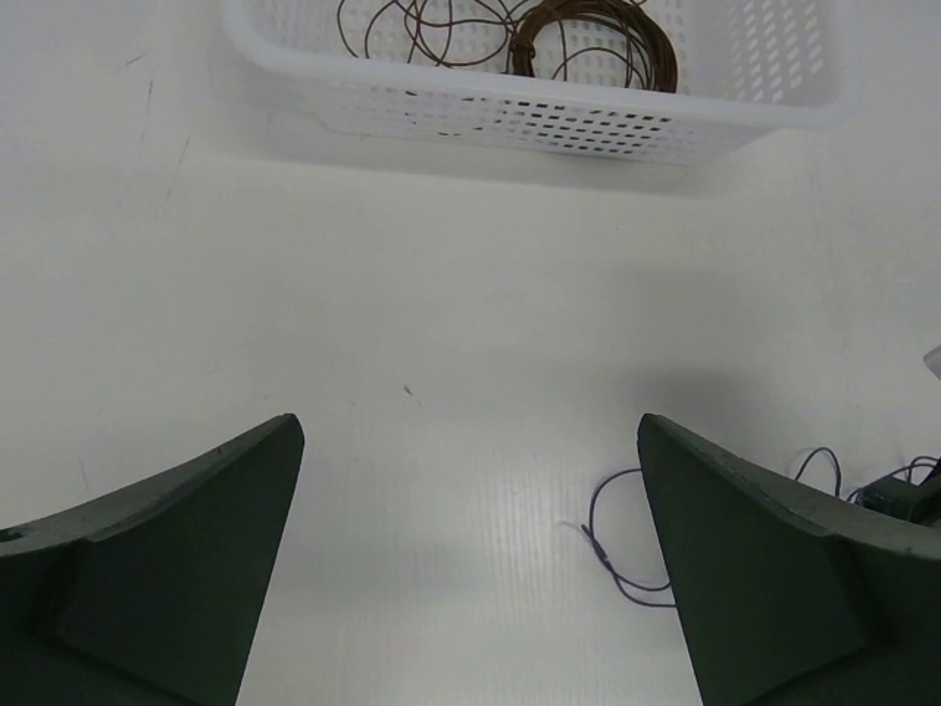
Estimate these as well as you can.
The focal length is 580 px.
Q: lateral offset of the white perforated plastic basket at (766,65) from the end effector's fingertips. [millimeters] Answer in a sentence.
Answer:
The sideways correction needed to align the end effector with the white perforated plastic basket at (766,65) is 194 millimeters to the right.
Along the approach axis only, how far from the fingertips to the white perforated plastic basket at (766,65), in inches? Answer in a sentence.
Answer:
The fingertips would draw even with the white perforated plastic basket at (766,65) after a forward move of 12.2 inches.
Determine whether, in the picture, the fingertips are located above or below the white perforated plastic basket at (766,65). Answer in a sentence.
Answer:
The fingertips appear below the white perforated plastic basket at (766,65) in the picture.
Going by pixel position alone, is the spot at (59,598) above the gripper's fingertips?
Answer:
No.
